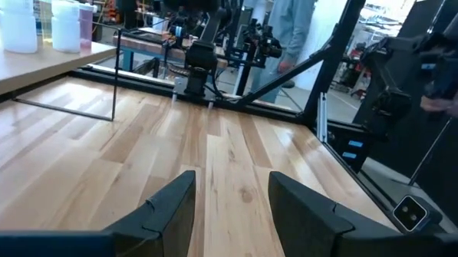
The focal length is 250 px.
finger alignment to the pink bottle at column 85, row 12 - Left by 0.20 m, up by 0.11 m
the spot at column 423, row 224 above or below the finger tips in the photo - Below
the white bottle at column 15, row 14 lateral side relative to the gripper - Left
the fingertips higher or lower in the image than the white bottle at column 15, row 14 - Lower
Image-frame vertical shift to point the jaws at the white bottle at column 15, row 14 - Up
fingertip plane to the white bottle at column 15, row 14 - 0.21 m
